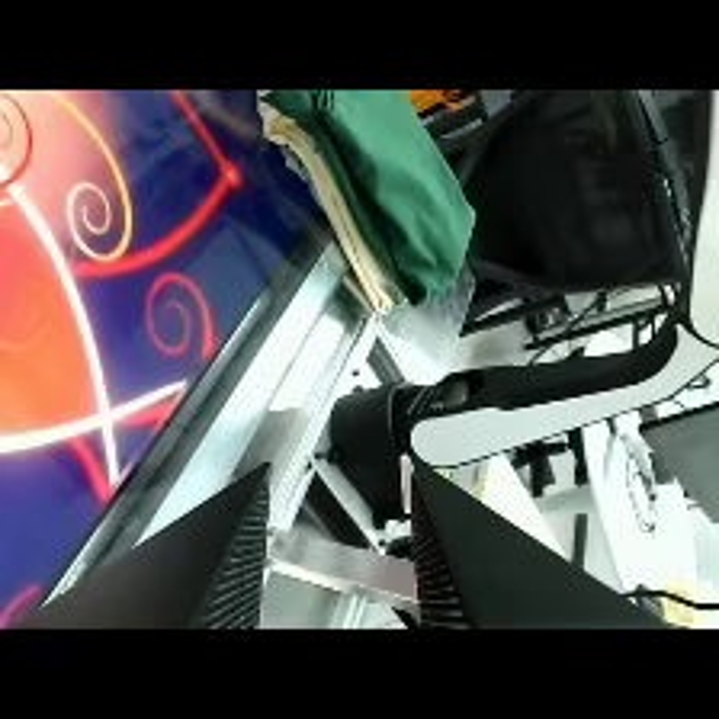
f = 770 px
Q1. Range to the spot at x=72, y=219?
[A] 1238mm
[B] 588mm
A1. B

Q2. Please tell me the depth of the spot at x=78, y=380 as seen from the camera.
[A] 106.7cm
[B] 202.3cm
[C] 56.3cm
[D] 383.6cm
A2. C

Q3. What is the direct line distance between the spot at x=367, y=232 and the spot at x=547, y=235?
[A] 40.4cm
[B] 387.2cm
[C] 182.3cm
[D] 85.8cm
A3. D

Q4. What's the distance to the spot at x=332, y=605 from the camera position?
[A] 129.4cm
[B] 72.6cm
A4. B

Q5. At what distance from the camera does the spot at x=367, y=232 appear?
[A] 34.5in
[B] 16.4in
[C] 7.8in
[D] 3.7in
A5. A

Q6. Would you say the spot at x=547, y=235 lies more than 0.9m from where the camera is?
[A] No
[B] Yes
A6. B

